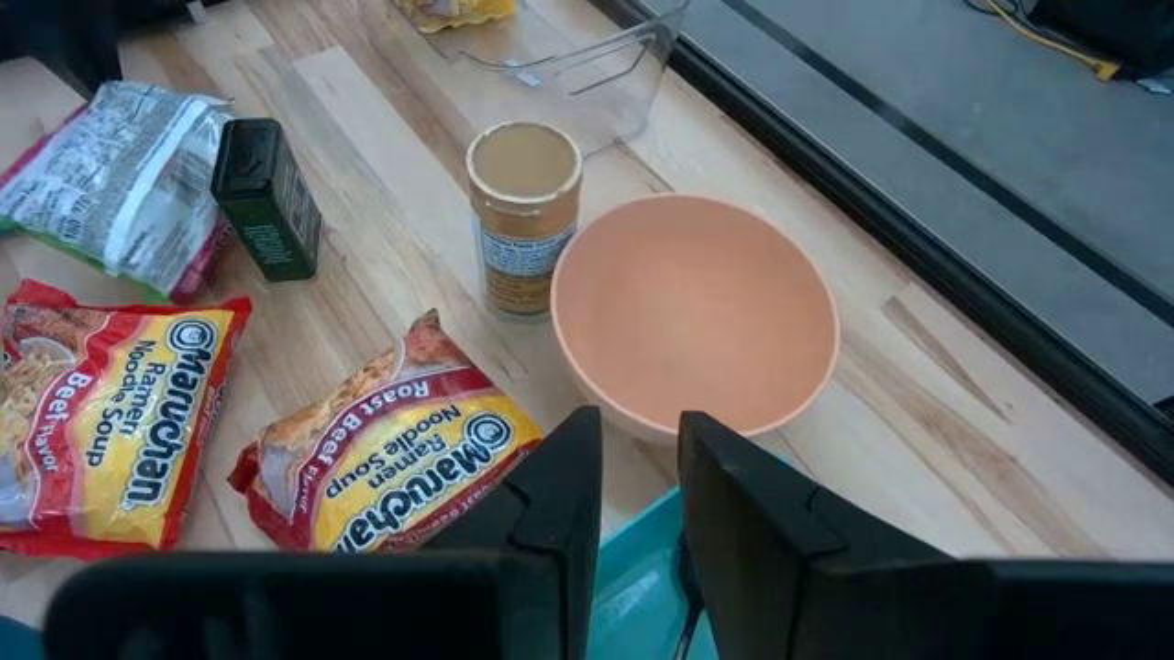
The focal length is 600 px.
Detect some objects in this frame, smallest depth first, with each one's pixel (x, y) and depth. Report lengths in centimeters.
ramen noodle packet: [419, 435]; 27.9 cm
ramen noodle packet: [107, 413]; 28.1 cm
teal plastic tray: [639, 607]; 29.1 cm
brown jar: [525, 178]; 30.4 cm
ramen noodle packet: [121, 186]; 32.4 cm
clear plastic bin: [565, 65]; 36.5 cm
pink bowl: [664, 307]; 37.2 cm

